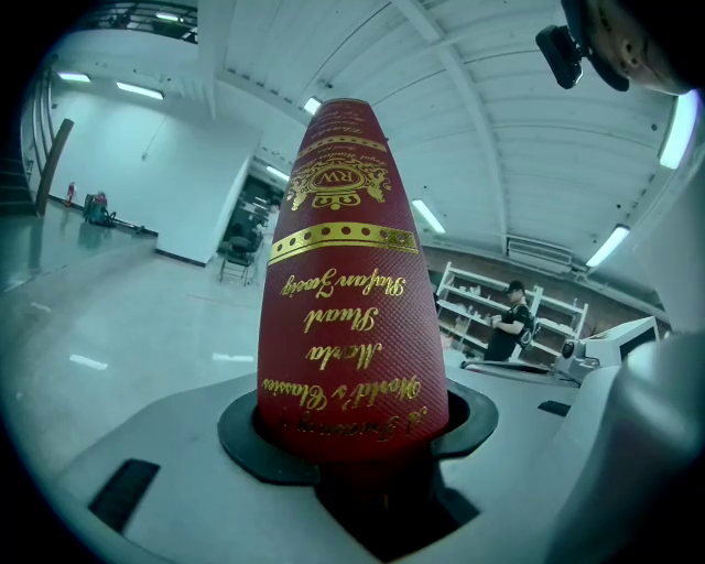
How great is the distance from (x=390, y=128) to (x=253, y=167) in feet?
12.836

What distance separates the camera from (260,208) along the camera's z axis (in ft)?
14.735

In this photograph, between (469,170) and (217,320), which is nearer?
(217,320)

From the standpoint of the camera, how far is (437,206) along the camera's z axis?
298.2cm

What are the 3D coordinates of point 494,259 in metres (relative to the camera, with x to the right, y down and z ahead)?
(3.270, -0.530, 3.245)

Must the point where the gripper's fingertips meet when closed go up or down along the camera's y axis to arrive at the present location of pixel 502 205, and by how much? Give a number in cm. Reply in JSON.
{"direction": "up", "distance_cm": 114.8}

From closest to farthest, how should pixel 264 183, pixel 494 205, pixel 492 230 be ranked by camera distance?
pixel 494 205
pixel 492 230
pixel 264 183

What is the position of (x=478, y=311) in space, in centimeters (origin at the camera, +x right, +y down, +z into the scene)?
(263.7, 62.8, 306.2)

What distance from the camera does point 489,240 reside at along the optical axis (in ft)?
10.240

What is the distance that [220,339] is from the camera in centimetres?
120.7

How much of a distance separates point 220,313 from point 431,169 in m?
3.370

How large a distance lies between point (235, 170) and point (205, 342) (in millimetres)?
2992

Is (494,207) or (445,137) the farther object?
(494,207)

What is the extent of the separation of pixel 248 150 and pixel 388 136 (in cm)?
254.9

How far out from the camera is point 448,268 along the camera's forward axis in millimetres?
3515

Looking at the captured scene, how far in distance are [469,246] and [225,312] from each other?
5078 millimetres

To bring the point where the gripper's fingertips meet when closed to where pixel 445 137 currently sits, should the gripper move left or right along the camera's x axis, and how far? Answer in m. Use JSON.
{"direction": "right", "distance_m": 1.047}

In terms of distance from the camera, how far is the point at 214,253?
318.9 cm

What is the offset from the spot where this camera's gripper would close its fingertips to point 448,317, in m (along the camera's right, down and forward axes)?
(2.080, 0.749, 3.276)

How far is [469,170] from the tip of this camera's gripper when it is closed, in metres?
2.724

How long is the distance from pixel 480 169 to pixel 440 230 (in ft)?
5.430

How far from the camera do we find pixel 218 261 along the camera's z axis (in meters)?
3.083

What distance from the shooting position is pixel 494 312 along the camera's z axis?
2.852 metres

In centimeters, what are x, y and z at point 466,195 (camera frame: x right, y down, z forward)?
(182.3, -141.7, 225.4)

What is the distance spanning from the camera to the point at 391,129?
165.1 cm

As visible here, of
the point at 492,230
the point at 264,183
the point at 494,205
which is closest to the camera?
the point at 494,205

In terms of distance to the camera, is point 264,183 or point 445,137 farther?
point 264,183
